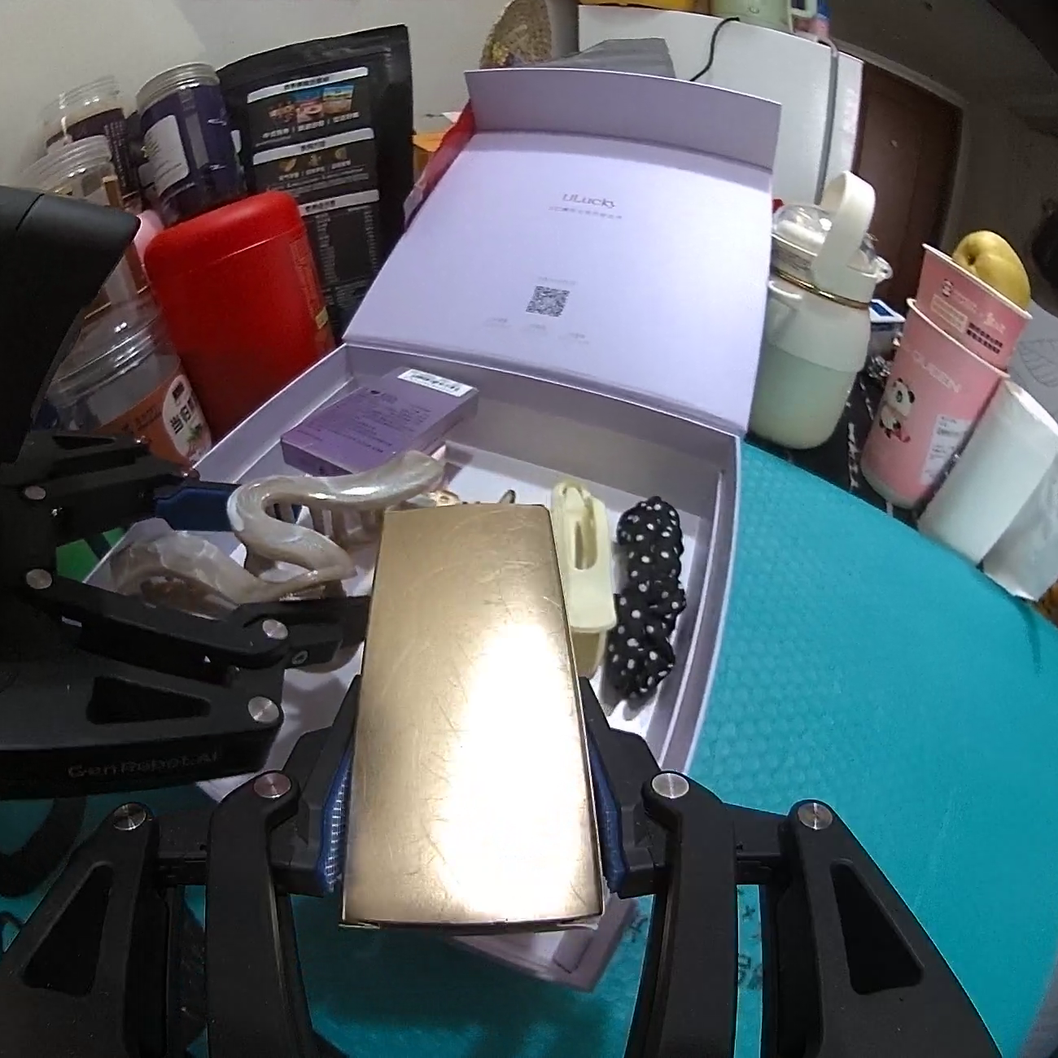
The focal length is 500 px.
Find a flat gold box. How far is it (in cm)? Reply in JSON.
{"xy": [474, 725], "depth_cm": 9.0}
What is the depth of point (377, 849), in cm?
7.6
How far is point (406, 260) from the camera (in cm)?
26.6
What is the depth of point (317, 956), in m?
0.125
